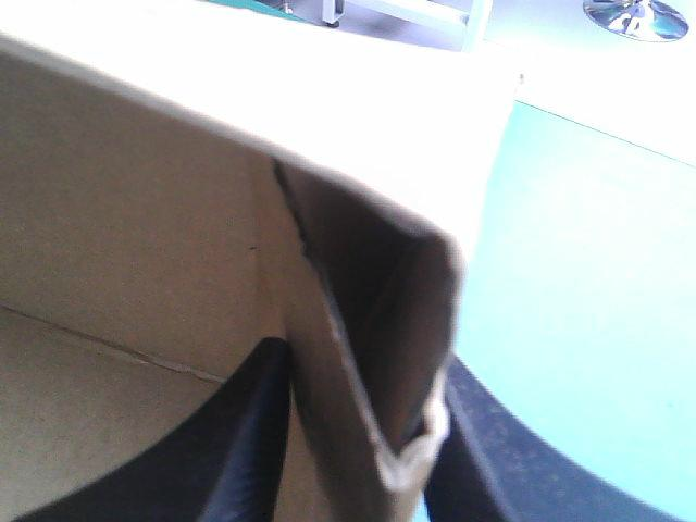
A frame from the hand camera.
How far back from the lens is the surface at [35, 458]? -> It's roughly 23.1 cm from the lens.
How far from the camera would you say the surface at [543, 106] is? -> 45.4 cm, roughly.
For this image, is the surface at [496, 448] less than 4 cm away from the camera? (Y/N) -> N
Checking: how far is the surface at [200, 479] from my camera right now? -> Roughly 6.7 cm from the viewpoint.
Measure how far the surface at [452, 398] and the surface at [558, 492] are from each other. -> It comes to 2.7 cm.
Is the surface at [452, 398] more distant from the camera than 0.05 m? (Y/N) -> Y
